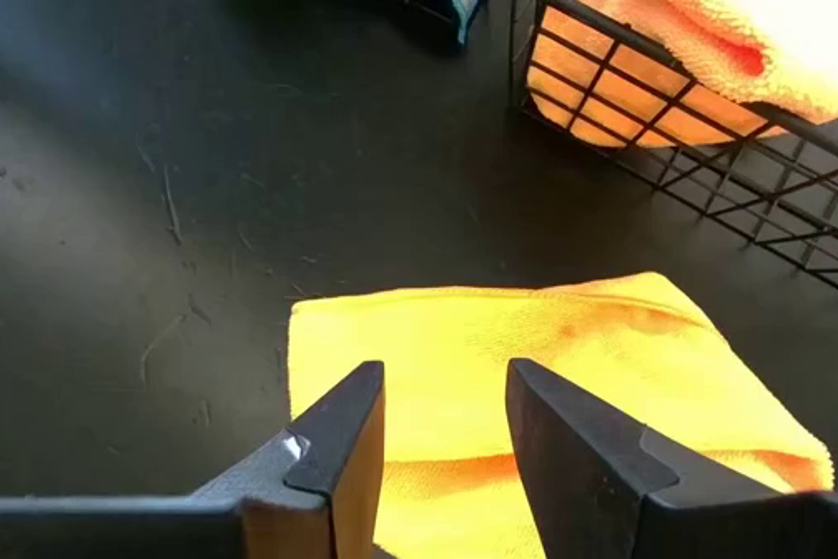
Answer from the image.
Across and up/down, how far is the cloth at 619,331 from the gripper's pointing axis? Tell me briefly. You'd move 0.089 m to the right and 0.050 m down.
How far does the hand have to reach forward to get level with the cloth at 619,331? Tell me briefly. Roughly 0.139 m ahead of the tips.
